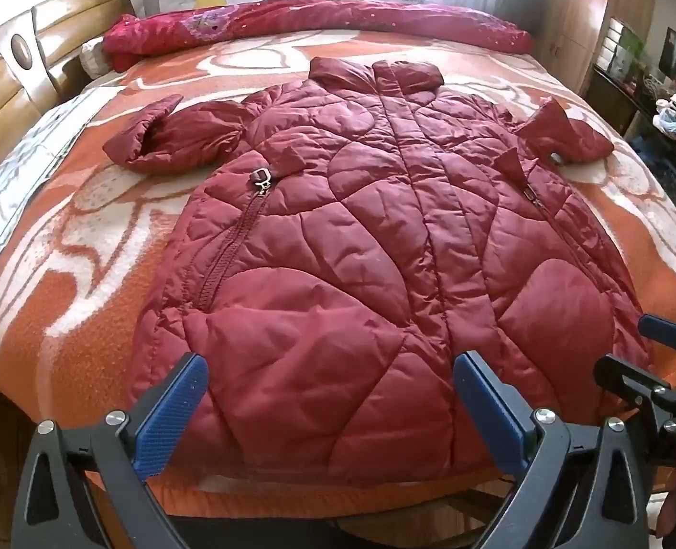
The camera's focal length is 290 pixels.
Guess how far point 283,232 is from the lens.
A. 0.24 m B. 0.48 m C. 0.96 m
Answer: A
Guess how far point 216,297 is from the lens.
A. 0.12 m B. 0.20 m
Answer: B
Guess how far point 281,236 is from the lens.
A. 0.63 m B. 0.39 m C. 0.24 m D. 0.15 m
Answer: C
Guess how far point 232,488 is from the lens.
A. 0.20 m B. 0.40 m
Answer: A
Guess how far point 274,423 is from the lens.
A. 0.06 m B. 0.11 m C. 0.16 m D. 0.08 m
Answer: C
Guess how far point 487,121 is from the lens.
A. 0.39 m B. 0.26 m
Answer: A
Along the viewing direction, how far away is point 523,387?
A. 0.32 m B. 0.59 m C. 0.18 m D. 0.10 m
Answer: C
